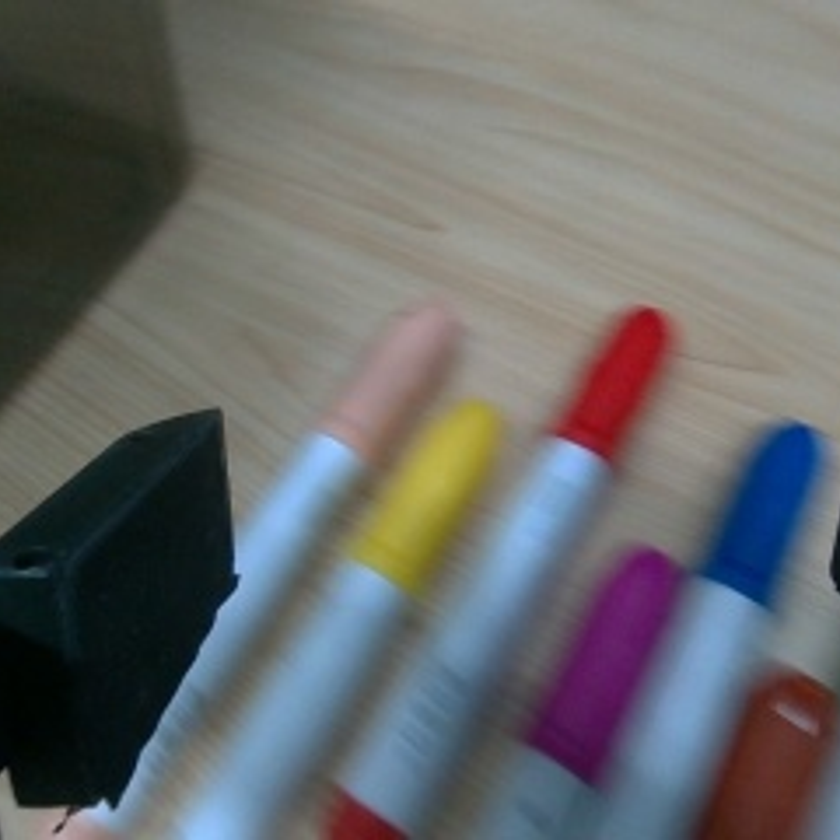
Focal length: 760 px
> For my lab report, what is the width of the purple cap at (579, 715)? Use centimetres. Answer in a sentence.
Side to side, the width of the purple cap at (579, 715) is about 1.4 cm.
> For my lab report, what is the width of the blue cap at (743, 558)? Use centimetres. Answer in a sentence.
Side to side, the width of the blue cap at (743, 558) is about 1.3 cm.
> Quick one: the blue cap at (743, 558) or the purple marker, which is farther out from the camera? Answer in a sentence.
Given the purple marker and the blue cap at (743, 558), the farther one from the lens is the blue cap.
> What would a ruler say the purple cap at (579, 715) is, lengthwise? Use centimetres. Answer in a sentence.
The span of the purple cap at (579, 715) along its longest direction is 4.5 cm.
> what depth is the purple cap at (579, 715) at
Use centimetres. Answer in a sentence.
The distance between the lens and the purple cap at (579, 715) is 13.6 cm.
